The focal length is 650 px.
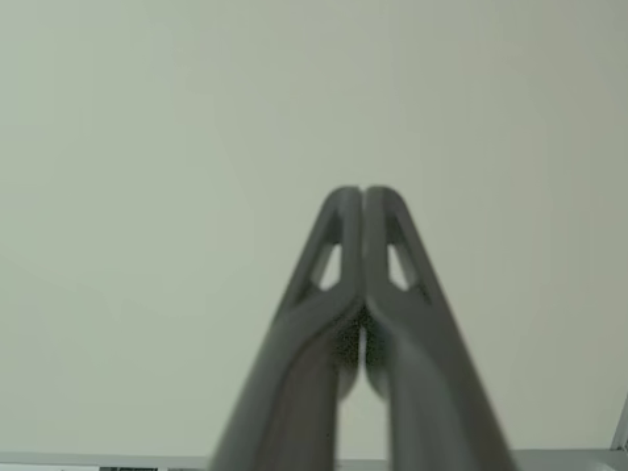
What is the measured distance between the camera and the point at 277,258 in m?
0.775

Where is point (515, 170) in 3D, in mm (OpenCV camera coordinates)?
(226, -73, 705)

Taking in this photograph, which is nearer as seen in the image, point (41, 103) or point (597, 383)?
point (41, 103)

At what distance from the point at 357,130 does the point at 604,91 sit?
268 mm

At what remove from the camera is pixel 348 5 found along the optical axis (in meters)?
0.613

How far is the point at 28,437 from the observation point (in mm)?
952

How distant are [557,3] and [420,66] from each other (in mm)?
150

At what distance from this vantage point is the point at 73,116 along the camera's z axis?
68.8 cm

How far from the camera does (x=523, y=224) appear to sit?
74.1 cm

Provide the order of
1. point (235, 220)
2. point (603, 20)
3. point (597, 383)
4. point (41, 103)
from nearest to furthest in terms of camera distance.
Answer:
point (603, 20), point (41, 103), point (235, 220), point (597, 383)

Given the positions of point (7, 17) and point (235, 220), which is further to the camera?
point (235, 220)

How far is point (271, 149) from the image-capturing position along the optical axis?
701 millimetres

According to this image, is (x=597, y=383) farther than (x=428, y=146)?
Yes

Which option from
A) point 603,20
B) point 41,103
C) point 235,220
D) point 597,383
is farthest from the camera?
point 597,383

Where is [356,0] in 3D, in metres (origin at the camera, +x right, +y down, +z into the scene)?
(0.040, -0.230, 0.610)

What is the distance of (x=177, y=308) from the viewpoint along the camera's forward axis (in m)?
0.822

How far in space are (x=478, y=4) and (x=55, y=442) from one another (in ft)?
2.659

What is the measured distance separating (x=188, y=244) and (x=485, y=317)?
0.378m

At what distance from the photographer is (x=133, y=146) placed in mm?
705

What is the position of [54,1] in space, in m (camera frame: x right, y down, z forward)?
(-0.251, -0.226, 0.622)

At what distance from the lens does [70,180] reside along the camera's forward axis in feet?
2.391

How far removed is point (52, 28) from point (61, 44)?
1.7 centimetres

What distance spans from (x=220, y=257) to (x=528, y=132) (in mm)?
383
